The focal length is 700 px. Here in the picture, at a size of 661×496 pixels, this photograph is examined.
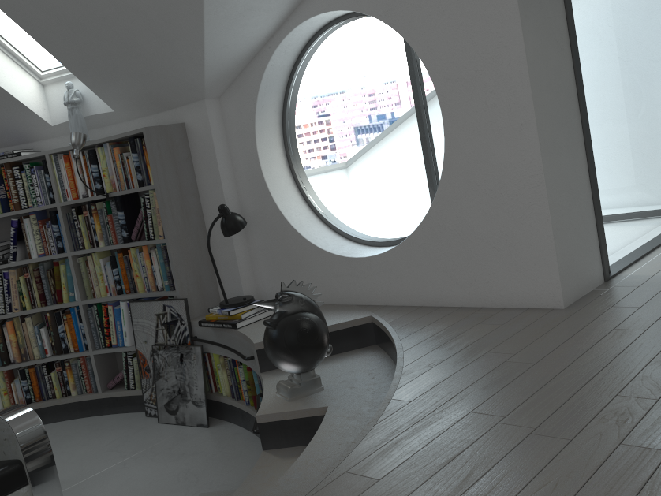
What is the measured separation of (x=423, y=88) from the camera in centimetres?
3753

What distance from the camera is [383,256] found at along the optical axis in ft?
13.6

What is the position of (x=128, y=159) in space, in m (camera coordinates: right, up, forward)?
(-1.43, 0.62, 4.88)

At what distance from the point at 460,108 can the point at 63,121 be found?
10.4 ft

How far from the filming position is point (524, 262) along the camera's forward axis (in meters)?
3.57

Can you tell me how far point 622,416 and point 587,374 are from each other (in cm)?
40

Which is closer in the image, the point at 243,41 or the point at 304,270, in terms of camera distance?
the point at 243,41

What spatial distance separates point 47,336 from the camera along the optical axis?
5361mm

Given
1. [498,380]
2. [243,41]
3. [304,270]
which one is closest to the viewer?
[498,380]

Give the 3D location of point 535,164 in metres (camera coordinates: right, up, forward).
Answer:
(0.99, 0.40, 3.40)

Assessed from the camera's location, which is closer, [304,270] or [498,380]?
[498,380]

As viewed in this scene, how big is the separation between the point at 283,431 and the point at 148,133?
7.83 feet

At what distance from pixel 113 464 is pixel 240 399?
0.88 metres

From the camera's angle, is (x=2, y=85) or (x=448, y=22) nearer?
(x=448, y=22)

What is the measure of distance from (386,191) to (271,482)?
21.6 m

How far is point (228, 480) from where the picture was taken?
385cm

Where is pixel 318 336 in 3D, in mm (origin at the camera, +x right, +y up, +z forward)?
(-59, -422, 3354)

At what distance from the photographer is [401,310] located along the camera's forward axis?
4.04 meters

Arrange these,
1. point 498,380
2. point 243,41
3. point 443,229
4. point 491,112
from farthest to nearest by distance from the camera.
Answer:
point 243,41 > point 443,229 > point 491,112 > point 498,380

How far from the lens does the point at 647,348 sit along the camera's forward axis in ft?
8.97

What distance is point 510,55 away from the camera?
3.36m

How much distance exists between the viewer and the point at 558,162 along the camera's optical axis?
3.52 metres

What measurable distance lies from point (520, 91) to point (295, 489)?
6.90 feet
